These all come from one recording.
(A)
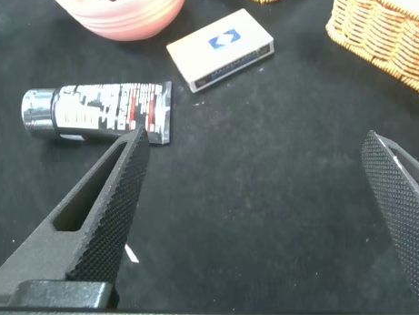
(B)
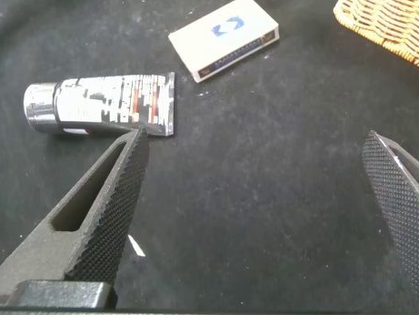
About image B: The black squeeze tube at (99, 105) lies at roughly 26cm from the camera.
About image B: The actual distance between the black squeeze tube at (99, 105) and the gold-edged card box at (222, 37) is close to 13cm.
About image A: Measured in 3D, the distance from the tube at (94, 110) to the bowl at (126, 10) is 10cm.
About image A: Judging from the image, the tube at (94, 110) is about 13cm long.
